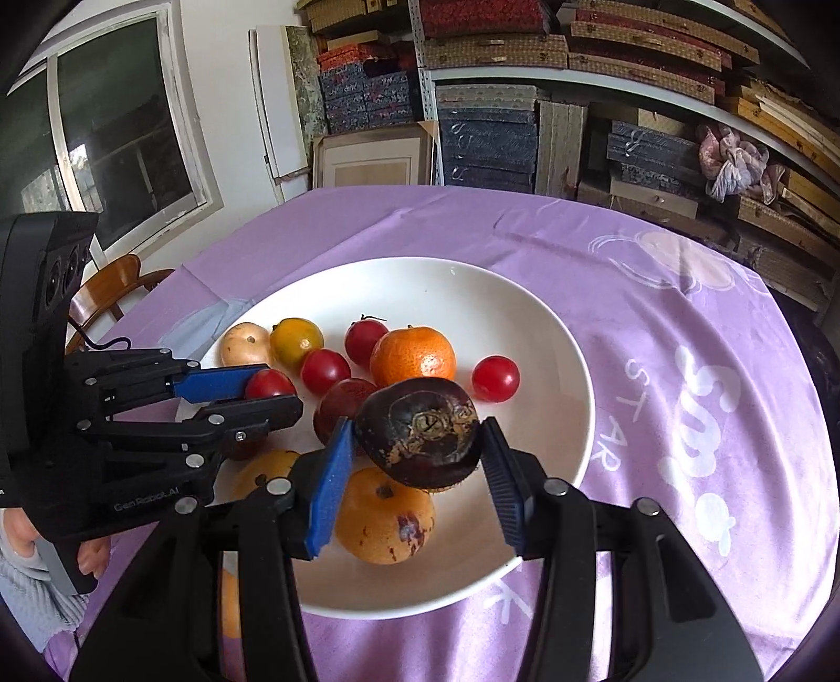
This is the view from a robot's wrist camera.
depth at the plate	21.0 cm
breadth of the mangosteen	4.2 cm
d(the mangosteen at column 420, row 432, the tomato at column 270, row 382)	9.1 cm
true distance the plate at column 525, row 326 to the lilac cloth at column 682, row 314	18.2 cm
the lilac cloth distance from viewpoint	22.9 cm
